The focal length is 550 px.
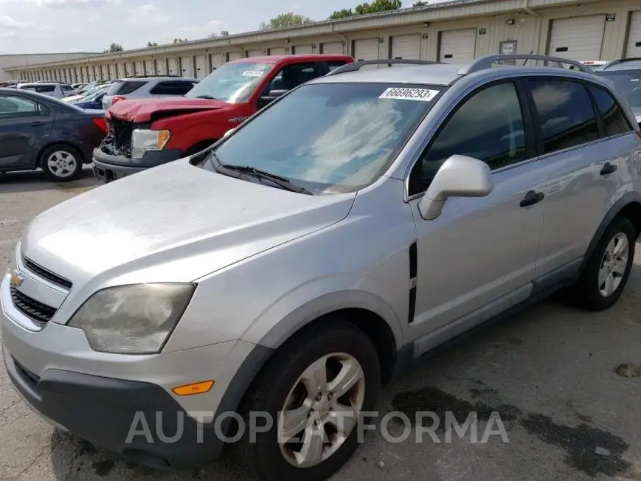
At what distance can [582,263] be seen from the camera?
383cm

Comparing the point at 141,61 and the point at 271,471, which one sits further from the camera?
the point at 141,61

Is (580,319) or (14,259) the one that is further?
(580,319)

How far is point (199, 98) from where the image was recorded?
7.35 m

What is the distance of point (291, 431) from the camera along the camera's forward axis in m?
2.21

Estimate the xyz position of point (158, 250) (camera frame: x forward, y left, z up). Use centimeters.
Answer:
(209, 62, -4)

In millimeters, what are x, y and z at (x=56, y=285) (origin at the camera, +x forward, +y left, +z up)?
(2142, 1034, -175)

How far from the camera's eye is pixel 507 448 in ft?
8.70

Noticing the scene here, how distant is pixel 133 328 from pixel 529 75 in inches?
110

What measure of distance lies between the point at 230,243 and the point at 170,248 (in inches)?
8.9

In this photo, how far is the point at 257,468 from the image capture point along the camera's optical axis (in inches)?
85.9

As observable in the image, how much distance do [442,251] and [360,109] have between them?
928 millimetres

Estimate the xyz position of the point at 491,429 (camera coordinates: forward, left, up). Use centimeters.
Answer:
(280, -87, -96)

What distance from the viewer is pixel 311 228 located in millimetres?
2260

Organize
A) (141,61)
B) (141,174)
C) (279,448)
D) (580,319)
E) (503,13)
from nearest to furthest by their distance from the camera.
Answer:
(279,448) → (141,174) → (580,319) → (503,13) → (141,61)

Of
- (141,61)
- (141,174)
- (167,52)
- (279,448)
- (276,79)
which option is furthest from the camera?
(141,61)

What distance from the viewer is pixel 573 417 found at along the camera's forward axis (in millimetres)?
2901

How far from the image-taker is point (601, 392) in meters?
3.15

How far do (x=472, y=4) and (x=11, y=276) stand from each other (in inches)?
735

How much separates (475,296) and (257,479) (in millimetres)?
1478

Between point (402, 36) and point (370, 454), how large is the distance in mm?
21620

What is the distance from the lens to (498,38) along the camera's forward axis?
1862 centimetres

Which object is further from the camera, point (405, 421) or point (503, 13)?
point (503, 13)
